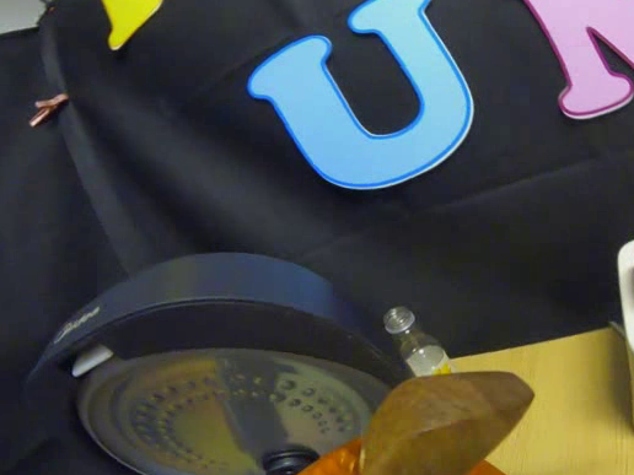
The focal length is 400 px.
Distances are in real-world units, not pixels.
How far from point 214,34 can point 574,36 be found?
539mm

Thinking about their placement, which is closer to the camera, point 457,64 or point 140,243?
point 457,64

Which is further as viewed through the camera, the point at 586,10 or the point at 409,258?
the point at 409,258

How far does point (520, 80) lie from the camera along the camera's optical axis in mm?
437

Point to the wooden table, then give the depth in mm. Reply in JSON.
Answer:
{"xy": [589, 449], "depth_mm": 294}

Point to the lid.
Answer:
(220, 400)

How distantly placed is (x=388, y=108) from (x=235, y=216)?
12.62 inches

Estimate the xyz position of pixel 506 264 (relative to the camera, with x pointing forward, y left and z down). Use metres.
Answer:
(0.548, -0.287, 0.045)

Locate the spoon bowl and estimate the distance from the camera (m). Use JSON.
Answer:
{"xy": [435, 443], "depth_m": 0.072}

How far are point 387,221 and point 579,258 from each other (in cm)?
30.6

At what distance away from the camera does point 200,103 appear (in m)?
0.611

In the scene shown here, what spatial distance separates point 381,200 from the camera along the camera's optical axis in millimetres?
589

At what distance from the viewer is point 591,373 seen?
0.397 metres

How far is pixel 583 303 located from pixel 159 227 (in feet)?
2.509

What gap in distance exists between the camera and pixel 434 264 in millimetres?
596

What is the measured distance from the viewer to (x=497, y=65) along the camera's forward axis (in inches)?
17.39

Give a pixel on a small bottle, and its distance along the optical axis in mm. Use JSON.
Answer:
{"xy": [417, 341], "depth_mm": 455}

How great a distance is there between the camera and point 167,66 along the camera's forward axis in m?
0.591

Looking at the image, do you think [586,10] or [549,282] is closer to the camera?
[586,10]

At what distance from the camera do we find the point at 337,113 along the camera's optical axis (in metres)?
0.556

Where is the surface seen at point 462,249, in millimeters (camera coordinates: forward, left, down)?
(569, -220, 20)
